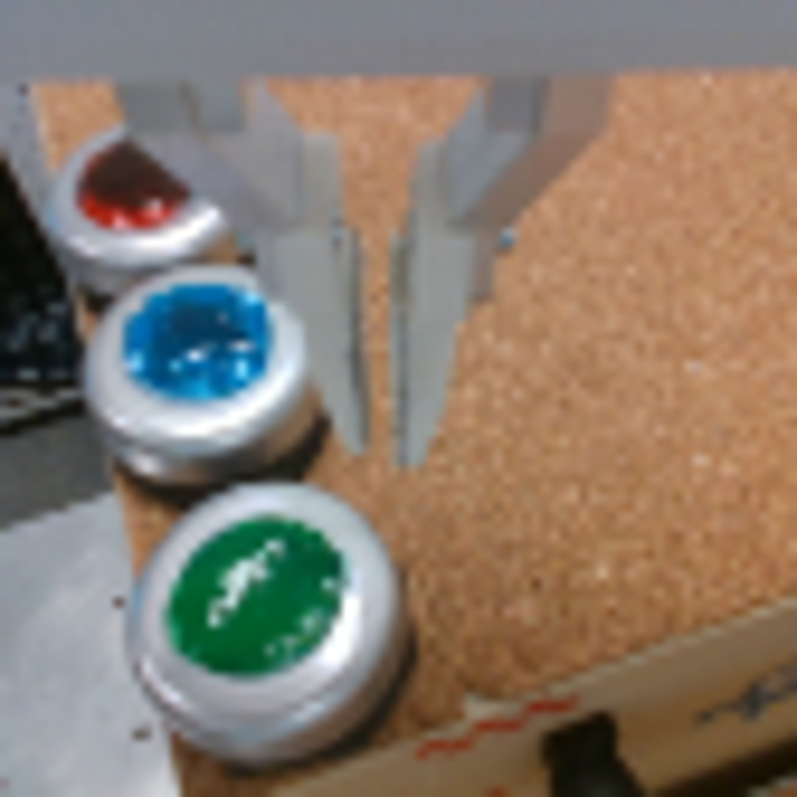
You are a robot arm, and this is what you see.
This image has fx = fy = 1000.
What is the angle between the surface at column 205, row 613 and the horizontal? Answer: Approximately 14°
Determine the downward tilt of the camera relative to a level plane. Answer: Approximately 55°
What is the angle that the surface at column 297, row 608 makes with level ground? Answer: Approximately 14°
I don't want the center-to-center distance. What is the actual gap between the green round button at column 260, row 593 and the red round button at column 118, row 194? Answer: Approximately 11cm
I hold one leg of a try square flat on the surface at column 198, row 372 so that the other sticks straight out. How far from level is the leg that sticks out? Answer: Approximately 78°
